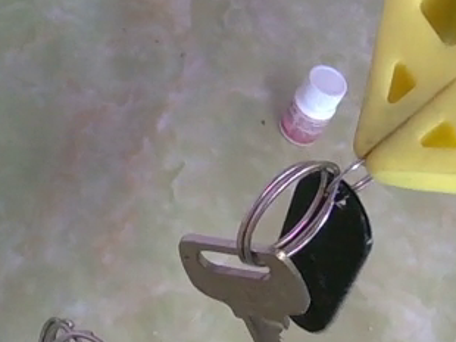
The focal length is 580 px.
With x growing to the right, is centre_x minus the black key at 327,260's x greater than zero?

no

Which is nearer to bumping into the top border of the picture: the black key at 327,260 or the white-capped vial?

the white-capped vial

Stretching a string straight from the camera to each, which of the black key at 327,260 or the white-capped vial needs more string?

the white-capped vial

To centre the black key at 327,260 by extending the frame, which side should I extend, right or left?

right

